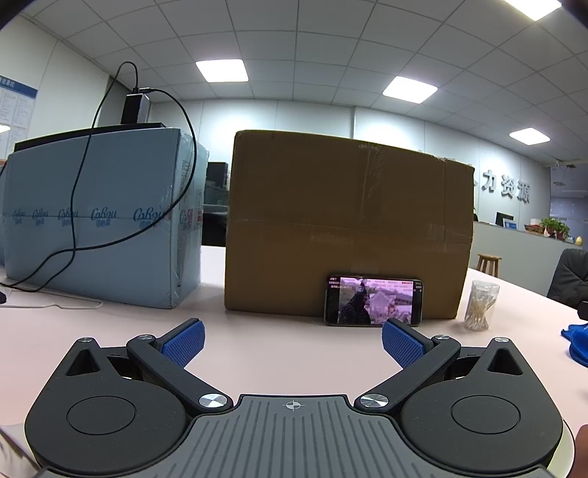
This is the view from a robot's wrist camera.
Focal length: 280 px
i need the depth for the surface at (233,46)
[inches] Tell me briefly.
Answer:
The surface at (233,46) sits about 87.5 inches away.
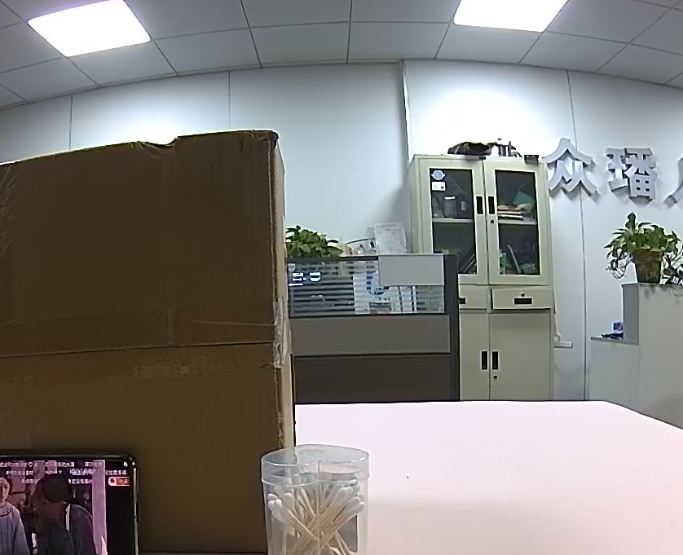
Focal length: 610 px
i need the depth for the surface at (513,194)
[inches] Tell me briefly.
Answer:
The surface at (513,194) sits about 146.5 inches away.
